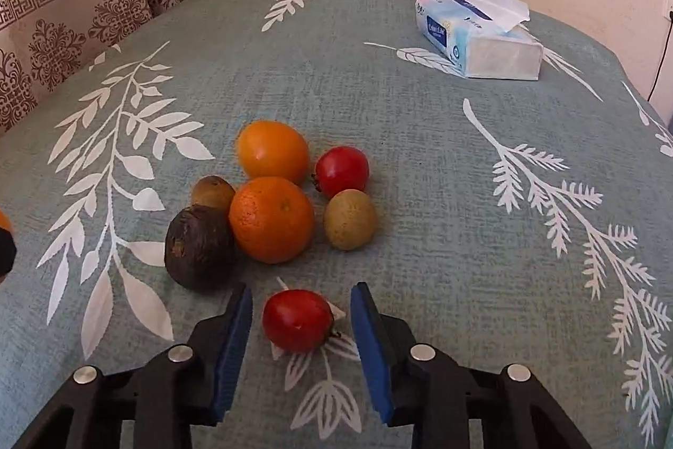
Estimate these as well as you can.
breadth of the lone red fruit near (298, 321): 28 millimetres
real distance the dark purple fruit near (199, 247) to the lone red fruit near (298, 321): 53 millimetres
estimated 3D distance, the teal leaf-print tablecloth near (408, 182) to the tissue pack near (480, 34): 164 millimetres
